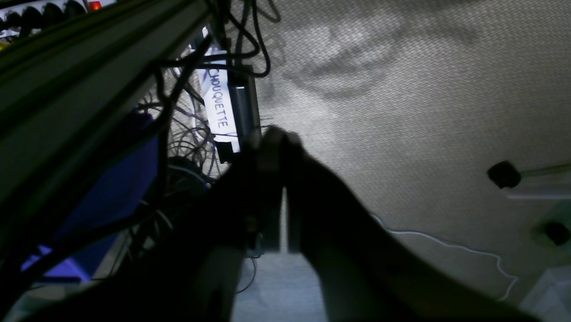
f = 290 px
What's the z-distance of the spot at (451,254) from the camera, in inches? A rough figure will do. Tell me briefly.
Depth: 42in.
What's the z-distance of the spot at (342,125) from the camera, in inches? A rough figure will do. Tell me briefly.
Depth: 30in.
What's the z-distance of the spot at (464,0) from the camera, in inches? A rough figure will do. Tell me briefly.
Depth: 24in.
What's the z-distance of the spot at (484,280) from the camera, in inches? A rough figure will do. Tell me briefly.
Depth: 47in.
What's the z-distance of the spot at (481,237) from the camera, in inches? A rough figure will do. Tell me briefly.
Depth: 40in.
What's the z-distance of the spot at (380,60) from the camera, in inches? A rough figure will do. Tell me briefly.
Depth: 26in.
